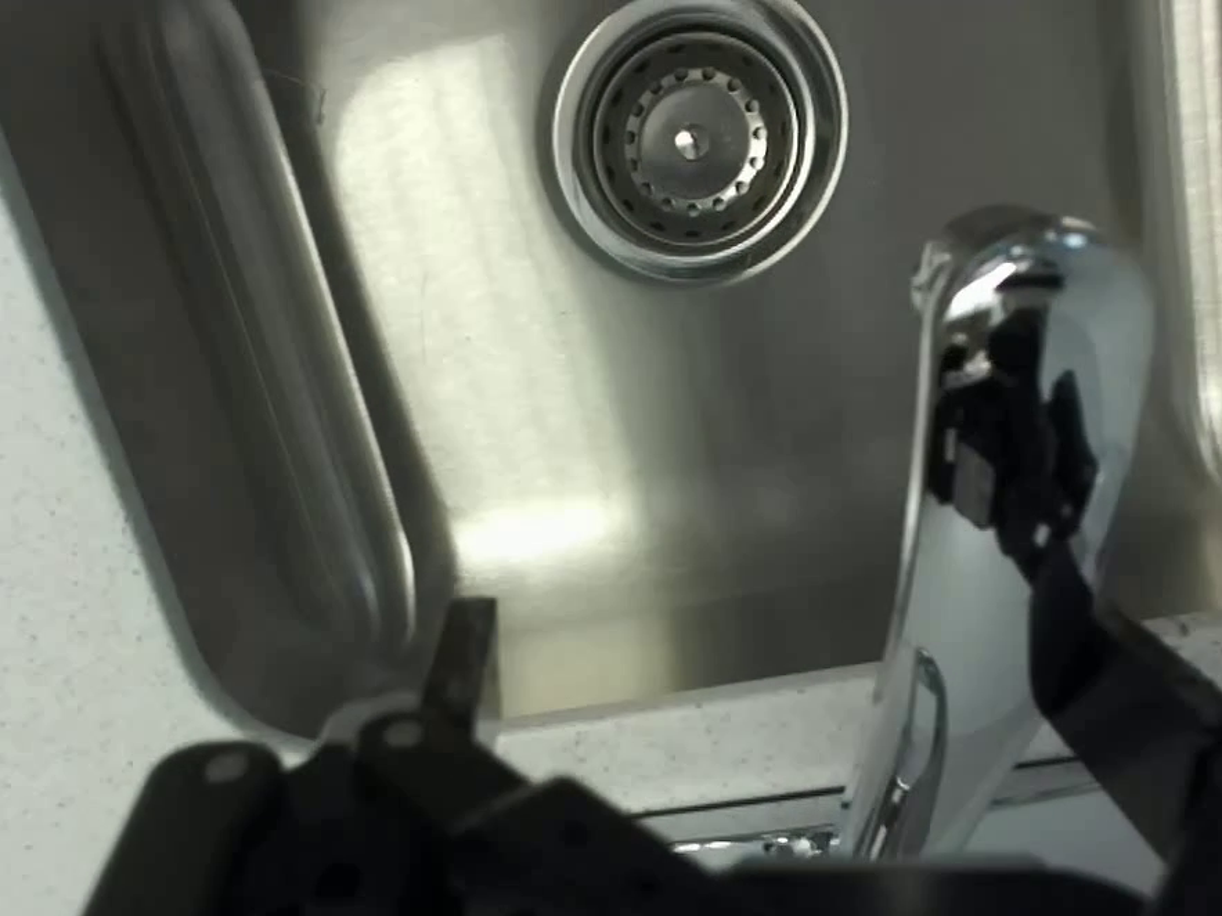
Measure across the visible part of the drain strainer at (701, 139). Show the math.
Physical size ≈ 11.6 cm
Edges: (554, 139), (843, 139)
Size in pixels = 843 − 554 = 289 px
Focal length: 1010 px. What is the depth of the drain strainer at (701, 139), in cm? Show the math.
Distance = focal length × physical size ÷ size in pixels = 1010 × 11.6 ÷ 289 = 40.5 cm
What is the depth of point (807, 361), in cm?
42.8
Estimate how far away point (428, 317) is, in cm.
43.6
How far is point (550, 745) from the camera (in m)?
0.318
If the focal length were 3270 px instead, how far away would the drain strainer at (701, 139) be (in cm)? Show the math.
Distance = focal length × physical size ÷ size in pixels = 3270 × 11.6 ÷ 289 = 131.3 cm
